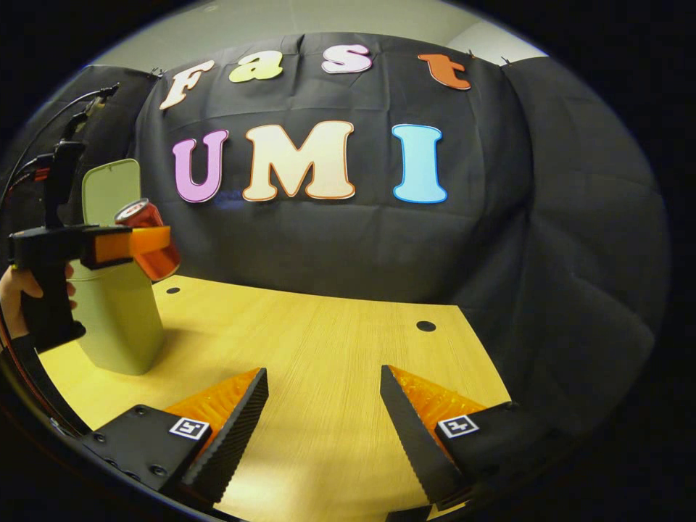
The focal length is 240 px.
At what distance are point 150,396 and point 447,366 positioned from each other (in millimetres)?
580

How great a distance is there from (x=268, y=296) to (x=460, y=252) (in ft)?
2.007

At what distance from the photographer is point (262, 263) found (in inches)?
29.04

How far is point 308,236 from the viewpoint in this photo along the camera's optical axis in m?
0.695

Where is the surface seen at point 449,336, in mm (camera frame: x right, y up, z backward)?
(264, -207, -543)

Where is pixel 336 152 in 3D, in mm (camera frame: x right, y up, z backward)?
(-23, 351, -617)

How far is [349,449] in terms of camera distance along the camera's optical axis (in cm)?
22.5

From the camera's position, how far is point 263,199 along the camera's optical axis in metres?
0.672

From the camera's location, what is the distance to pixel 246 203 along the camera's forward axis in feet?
2.232

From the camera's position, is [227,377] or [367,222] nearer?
[227,377]

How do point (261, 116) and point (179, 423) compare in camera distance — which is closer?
point (179, 423)

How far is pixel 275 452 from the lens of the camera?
0.672 feet

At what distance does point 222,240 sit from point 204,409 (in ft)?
2.486

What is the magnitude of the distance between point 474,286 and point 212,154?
3.316 ft

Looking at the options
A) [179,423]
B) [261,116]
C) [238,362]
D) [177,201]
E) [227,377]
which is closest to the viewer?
[179,423]

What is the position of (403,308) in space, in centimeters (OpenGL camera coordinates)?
(16.9, -15.6, -69.0)

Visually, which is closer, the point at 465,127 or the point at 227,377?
the point at 227,377

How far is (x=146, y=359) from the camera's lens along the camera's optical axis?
0.292 m

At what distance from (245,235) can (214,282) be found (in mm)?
244

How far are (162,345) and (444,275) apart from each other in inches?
31.32

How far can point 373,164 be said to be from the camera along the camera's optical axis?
0.621m

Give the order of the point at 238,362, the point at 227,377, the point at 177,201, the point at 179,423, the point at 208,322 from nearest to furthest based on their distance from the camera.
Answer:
the point at 179,423 < the point at 227,377 < the point at 238,362 < the point at 208,322 < the point at 177,201

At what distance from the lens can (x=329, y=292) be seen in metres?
0.746
